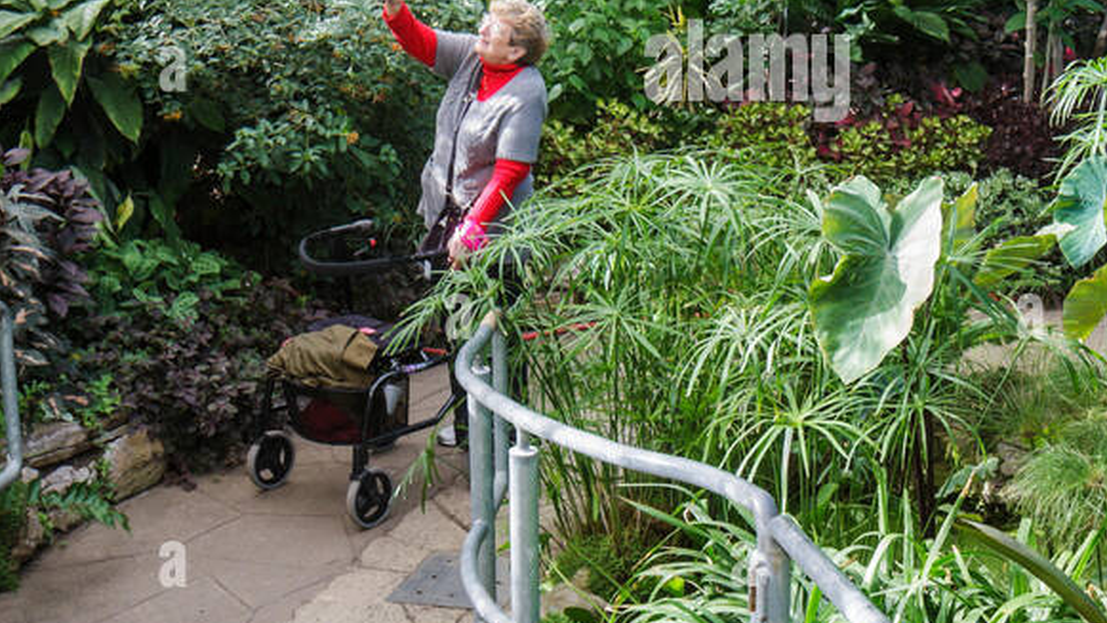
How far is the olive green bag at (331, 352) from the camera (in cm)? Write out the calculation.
Endpoints: (269, 361), (375, 377)
True size ≈ 31.0 cm
Size in the image = √((375 − 269)² + (377 − 361)²) = 107 px
Focal length ≈ 1560 px
Depth = focal length × true size / size in the image = 1560 × 31.0 / 107 = 452.0 cm
